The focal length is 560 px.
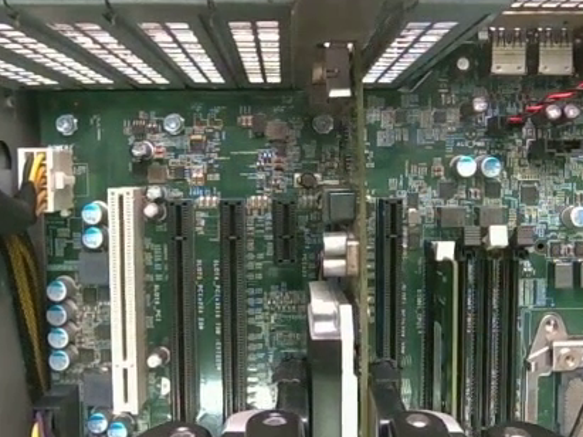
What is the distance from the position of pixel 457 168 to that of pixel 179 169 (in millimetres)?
109

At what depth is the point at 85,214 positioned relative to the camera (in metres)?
0.21

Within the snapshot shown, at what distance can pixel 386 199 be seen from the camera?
0.22 metres

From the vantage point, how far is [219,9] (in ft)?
0.38

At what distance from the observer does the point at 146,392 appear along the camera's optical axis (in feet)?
0.73

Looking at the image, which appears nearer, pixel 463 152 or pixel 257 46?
pixel 257 46

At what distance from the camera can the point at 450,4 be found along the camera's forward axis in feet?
0.37

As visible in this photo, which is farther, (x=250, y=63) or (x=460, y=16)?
(x=250, y=63)

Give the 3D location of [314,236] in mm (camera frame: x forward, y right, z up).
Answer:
(222, 9, -7)

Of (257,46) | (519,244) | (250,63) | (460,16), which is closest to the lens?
(460,16)

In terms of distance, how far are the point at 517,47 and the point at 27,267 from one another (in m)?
0.20

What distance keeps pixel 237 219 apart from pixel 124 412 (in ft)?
0.29

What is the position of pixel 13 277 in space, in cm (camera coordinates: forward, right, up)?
(20.4, -10.1, -2.1)

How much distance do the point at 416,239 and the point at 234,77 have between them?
0.10 m

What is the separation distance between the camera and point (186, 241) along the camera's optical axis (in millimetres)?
219

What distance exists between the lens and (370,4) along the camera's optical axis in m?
0.12

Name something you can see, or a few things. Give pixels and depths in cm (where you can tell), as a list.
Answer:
- green motherboard [534,155]: 22.0 cm
- gpu [339,325]

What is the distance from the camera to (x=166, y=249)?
221 mm
